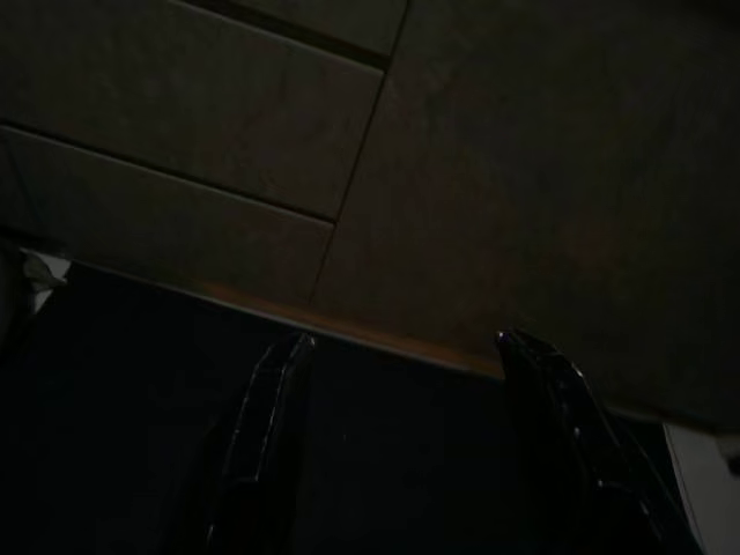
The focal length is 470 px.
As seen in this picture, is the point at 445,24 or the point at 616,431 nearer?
the point at 616,431

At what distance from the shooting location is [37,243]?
0.806 metres

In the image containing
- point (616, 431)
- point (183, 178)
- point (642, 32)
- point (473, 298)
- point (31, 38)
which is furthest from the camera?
point (473, 298)

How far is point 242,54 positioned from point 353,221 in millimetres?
252

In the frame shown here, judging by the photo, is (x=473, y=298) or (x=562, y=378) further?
(x=473, y=298)

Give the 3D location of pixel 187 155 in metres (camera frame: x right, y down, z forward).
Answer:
(-0.235, -0.152, 0.607)

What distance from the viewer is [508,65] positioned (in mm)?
472

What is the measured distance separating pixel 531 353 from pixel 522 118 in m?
0.476

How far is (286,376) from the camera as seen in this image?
87 millimetres

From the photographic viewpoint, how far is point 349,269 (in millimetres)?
740

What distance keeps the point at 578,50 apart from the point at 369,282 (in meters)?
0.433

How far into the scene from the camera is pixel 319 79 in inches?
19.94

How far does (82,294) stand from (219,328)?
0.783 ft

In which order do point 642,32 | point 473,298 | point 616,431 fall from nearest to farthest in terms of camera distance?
point 616,431, point 642,32, point 473,298

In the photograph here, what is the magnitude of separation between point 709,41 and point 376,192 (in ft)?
1.220

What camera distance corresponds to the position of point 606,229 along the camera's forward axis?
2.014 ft

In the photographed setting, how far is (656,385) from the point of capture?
89.7 centimetres

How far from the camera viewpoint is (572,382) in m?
0.082

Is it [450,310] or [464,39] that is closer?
[464,39]

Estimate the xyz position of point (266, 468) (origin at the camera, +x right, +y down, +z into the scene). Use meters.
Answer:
(-0.015, 0.028, 0.069)

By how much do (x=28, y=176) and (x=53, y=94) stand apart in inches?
6.82

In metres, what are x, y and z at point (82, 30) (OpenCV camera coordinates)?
(-0.305, -0.258, 0.501)

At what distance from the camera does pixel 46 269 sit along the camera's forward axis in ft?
2.725
